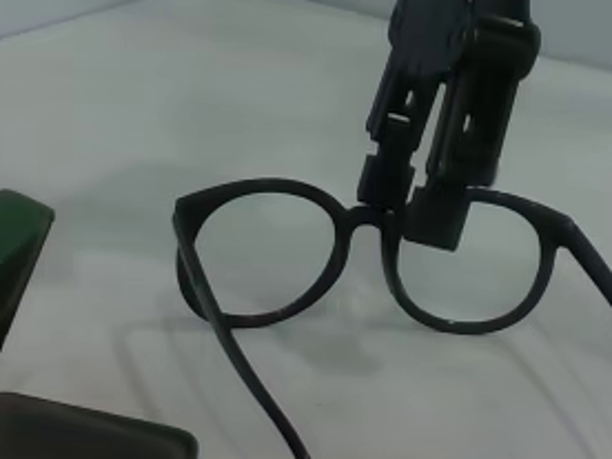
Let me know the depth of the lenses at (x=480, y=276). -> The camera is 0.548m from the lenses at (x=480, y=276).
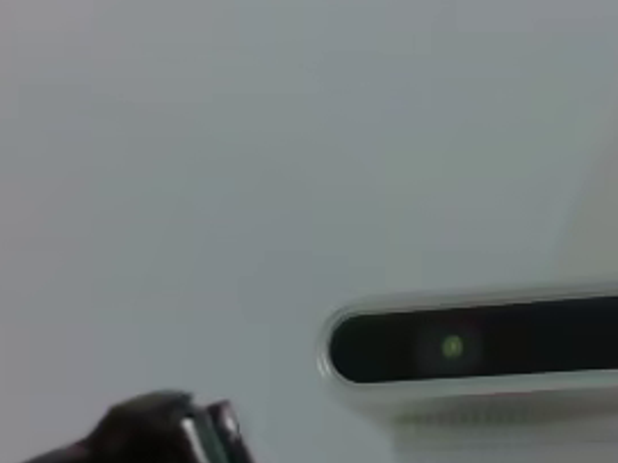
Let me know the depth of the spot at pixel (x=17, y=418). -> The camera is 0.744m from the spot at pixel (x=17, y=418).
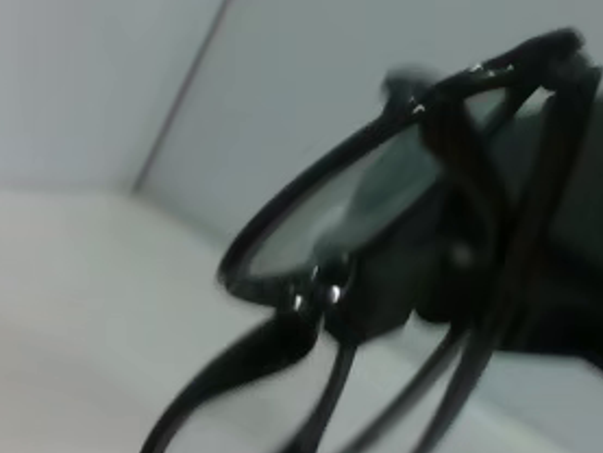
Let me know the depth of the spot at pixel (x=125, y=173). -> The camera is 0.903m from the spot at pixel (x=125, y=173).
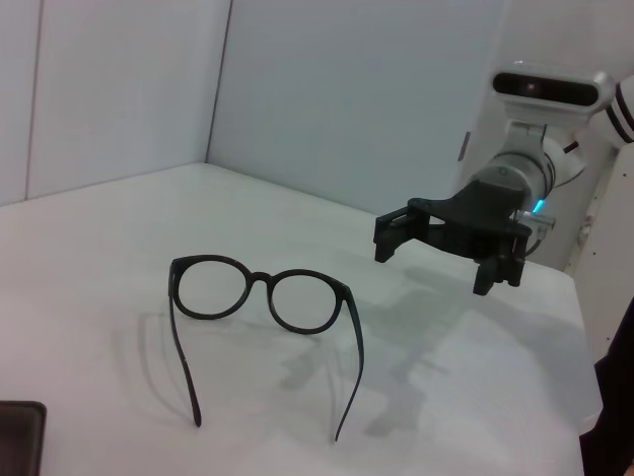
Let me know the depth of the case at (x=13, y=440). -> The camera is 0.306m from the case at (x=13, y=440).
